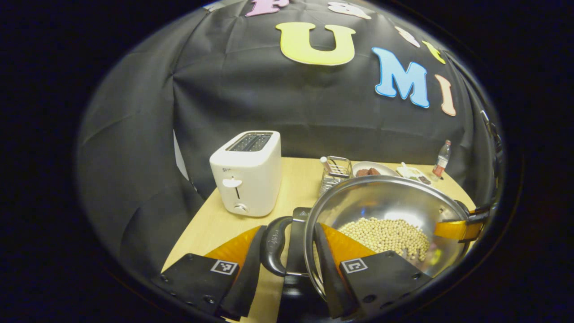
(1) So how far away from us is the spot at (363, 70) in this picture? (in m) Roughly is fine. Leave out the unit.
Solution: 0.42
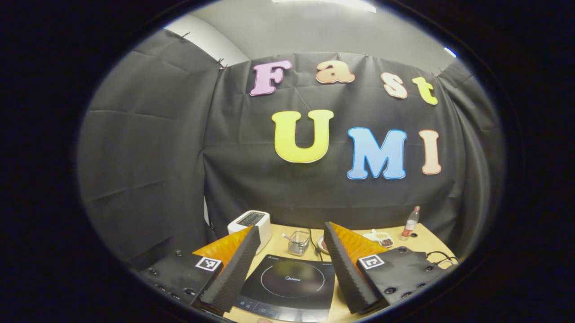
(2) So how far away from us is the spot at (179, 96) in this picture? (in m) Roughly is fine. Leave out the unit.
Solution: 0.64
